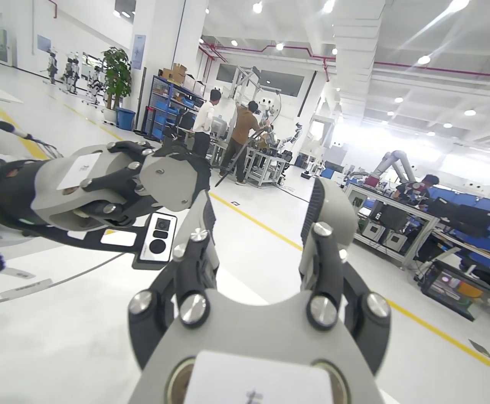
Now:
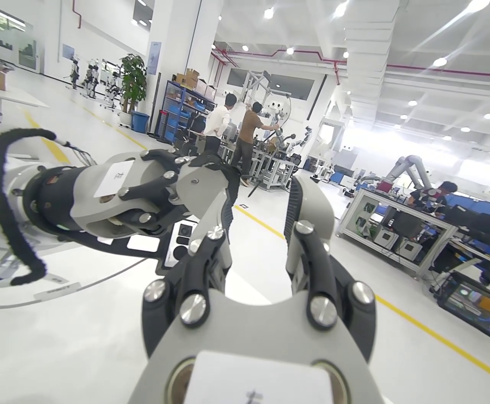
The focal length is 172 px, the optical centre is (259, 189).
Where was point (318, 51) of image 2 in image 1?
[308, 47]
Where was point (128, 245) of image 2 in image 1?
[102, 240]
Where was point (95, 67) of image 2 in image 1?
[75, 61]
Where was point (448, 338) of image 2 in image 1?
[431, 323]
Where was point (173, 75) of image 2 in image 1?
[160, 70]
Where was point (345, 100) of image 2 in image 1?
[334, 96]
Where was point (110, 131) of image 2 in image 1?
[93, 129]
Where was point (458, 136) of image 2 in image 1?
[441, 132]
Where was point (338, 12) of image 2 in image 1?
[326, 8]
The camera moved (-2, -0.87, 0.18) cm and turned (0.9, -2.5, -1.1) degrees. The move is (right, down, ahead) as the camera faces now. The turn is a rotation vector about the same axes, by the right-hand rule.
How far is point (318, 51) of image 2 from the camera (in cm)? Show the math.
In image 1: (308, 47)
Lens distortion: small
With the camera's turn undone = (308, 47) rotated by (-0.9, 2.5, 1.1) degrees = (318, 51)
Parallax in x = 318 - 318 = 0 px, too small to triangulate
Depth ≈ 462.5 cm
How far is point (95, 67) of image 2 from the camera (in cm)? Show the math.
In image 1: (75, 61)
Lens distortion: small
With the camera's turn undone = (75, 61) rotated by (-0.9, 2.5, 1.1) degrees = (95, 67)
Parallax in x = 95 - 95 = 0 px, too small to triangulate
Depth ≈ 461.4 cm
